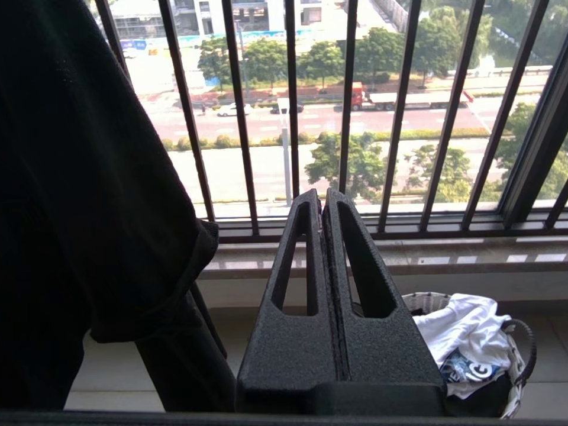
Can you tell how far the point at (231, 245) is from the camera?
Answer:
About 1269 mm.
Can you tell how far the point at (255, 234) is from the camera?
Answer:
About 1231 mm.
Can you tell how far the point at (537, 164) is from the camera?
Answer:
About 1085 mm.
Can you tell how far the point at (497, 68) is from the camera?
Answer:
About 923 mm.
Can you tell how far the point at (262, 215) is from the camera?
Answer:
About 1257 mm.
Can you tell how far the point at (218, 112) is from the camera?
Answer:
About 1011 mm.
